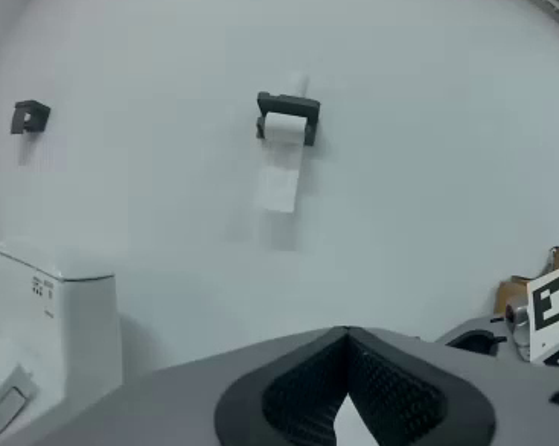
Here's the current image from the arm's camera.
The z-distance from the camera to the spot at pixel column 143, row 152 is 27.3 inches.
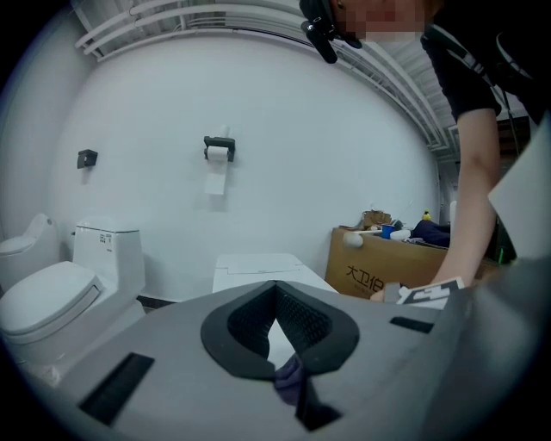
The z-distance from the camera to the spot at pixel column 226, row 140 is 23.5 inches.
